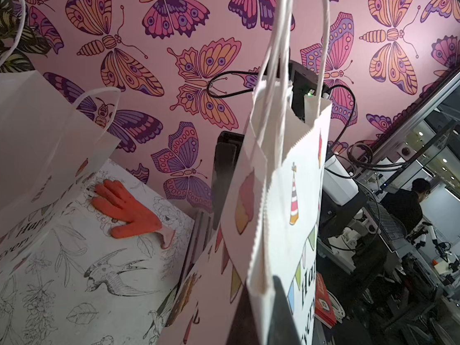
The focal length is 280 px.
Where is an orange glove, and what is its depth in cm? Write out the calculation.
Position in the image: (127, 209)
Edges: (113, 236), (142, 205)
Size in the image = √((142 - 113)² + (236 - 205)²) = 42 px
Actual size ≈ 9.7 cm
Distance from the camera = focal length · actual size / size in the image = 280 · 9.7 / 42 = 64.7 cm
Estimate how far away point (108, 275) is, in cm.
53.3
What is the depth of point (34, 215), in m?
0.302
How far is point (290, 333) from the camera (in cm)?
6.7
